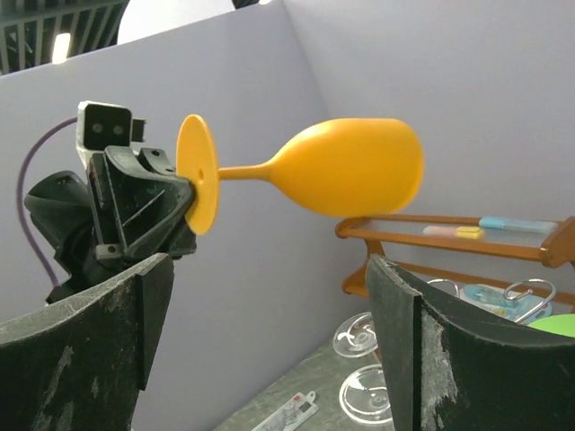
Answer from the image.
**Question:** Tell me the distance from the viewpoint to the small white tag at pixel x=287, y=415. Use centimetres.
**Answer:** 85.6 centimetres

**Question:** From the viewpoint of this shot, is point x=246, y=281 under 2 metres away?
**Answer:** yes

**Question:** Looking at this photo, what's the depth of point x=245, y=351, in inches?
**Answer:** 38.1 inches

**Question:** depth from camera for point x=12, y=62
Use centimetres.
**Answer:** 338.7 centimetres

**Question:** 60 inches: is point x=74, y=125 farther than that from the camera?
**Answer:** no

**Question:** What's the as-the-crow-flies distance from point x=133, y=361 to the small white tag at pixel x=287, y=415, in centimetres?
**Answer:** 84.7 centimetres

